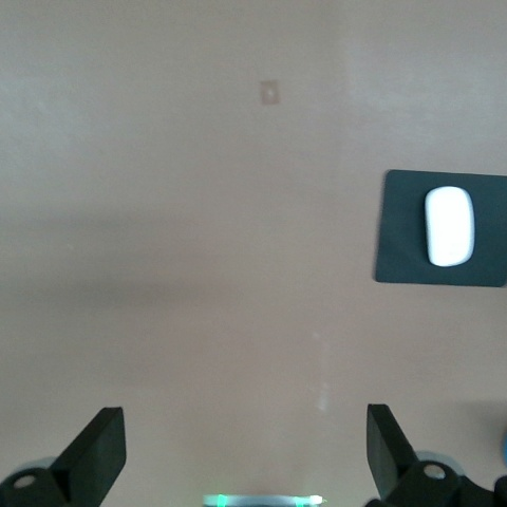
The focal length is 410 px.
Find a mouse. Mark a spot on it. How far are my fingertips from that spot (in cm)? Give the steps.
Where the fingertips would meet: at (247, 412), depth ≈ 16.4 cm
Mouse: at (450, 213), depth ≈ 55.6 cm
Forward = object depth − fingertip depth = 55.6 − 16.4 = 39.2 cm
Right of the fingertips ≈ 25.1 cm
Down from the fingertips ≈ -12.3 cm
Straight-line distance = √(forward² + right² + down²) = √(39.2² + 25.1² + (-12.3)²) = 48.1 cm
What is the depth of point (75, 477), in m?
0.12
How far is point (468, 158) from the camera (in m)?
0.56
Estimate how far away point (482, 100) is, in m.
0.54
